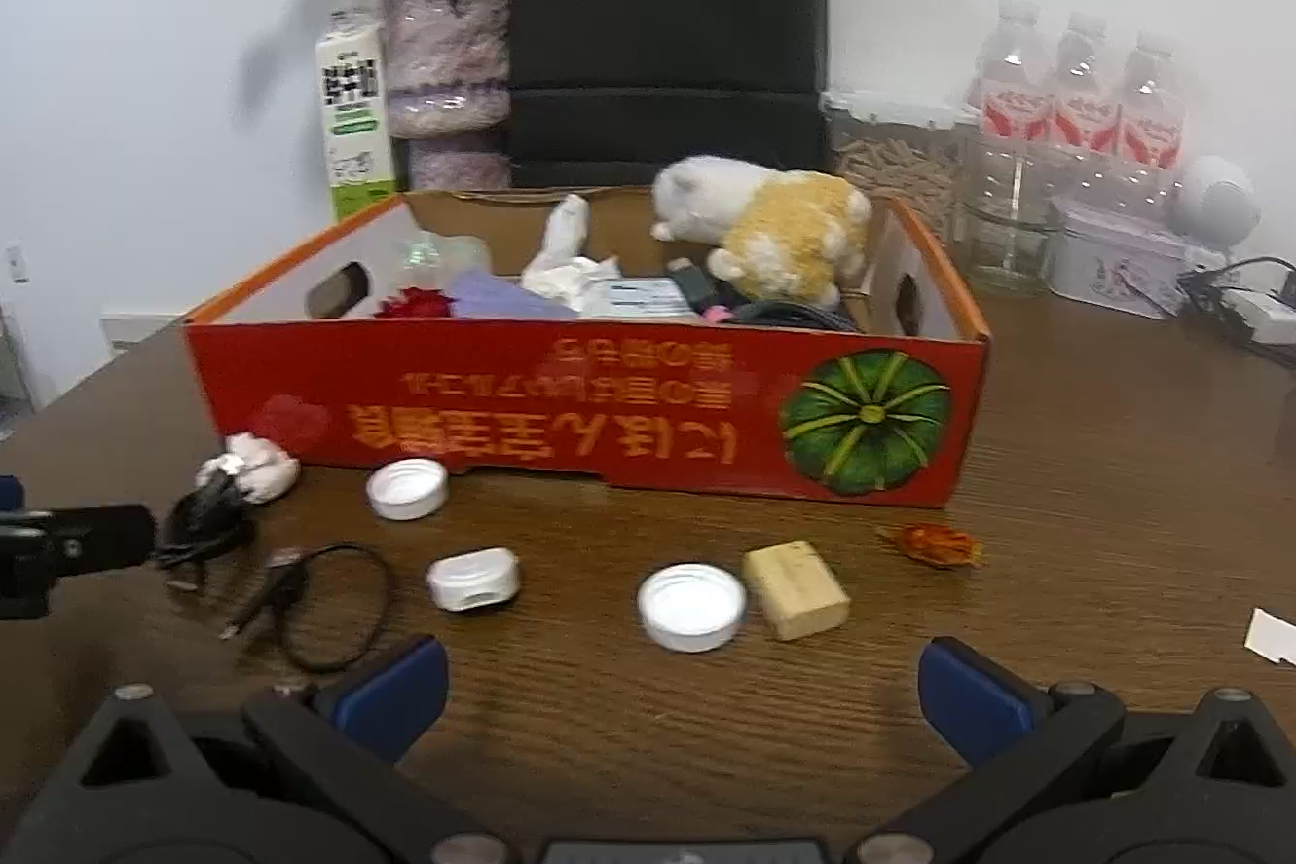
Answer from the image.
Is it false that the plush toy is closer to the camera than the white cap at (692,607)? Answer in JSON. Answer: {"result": "yes"}
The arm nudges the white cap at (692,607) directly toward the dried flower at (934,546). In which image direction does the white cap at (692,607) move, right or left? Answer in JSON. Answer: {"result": "right"}
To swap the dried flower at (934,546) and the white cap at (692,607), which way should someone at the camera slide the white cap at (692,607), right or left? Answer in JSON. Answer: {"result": "right"}
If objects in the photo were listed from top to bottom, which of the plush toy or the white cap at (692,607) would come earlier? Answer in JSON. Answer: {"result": "the plush toy"}
